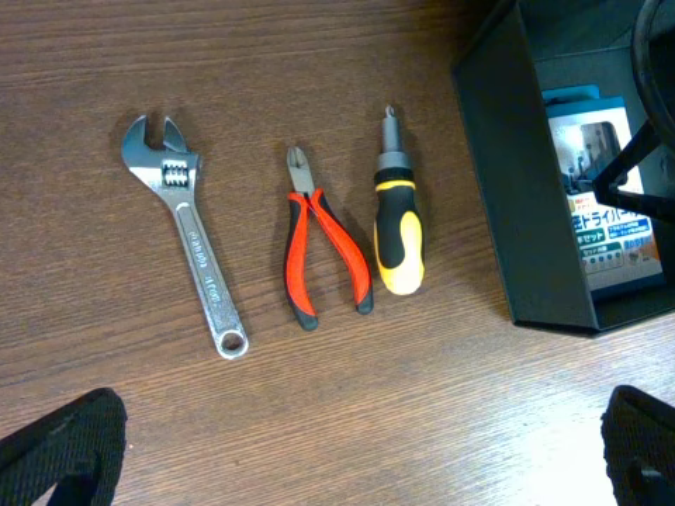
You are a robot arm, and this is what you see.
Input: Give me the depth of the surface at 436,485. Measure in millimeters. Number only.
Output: 286
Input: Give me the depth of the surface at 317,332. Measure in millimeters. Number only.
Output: 285
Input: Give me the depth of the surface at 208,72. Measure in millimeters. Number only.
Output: 290
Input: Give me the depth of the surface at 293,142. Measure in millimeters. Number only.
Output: 293
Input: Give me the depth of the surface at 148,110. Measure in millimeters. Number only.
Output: 283
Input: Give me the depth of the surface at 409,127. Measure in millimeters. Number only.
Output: 303
